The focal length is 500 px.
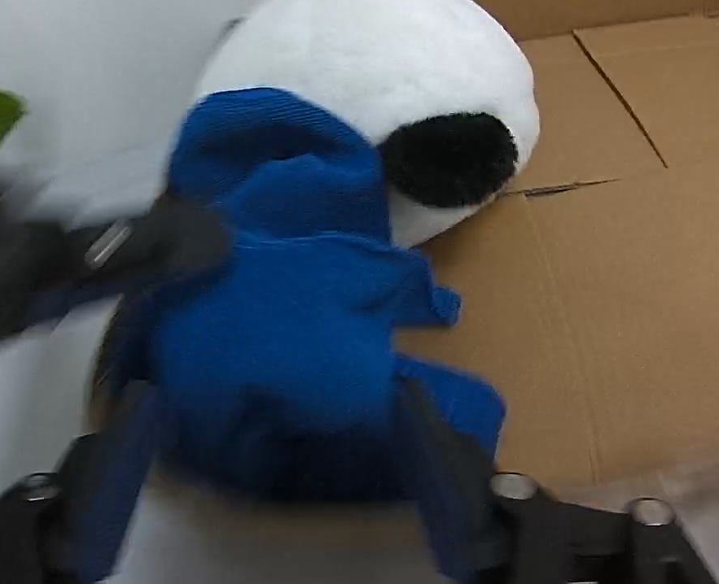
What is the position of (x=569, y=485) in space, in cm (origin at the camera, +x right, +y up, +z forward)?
(8.5, -7.6, 17.7)

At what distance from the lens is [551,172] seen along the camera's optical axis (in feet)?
0.898

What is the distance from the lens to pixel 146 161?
0.385 m

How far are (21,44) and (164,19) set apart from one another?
0.423 ft

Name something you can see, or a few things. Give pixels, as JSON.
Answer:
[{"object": "towel", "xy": [297, 312]}, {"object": "panda", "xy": [379, 60]}]

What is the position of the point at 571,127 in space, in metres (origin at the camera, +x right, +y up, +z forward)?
(0.140, 0.101, 0.290)

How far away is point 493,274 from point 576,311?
46 millimetres

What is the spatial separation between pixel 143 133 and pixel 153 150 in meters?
0.017

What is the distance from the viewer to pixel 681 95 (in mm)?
276

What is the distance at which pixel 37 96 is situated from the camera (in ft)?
1.078

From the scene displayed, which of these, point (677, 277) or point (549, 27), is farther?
point (549, 27)

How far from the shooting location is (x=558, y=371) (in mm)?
206

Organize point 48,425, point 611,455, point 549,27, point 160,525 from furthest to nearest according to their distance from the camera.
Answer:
point 549,27
point 48,425
point 160,525
point 611,455

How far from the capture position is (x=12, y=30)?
28.0 centimetres

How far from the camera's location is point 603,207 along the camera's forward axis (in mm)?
249

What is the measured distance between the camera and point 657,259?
0.221 meters

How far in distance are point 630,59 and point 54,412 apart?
0.468m

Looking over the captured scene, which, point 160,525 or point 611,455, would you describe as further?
point 160,525
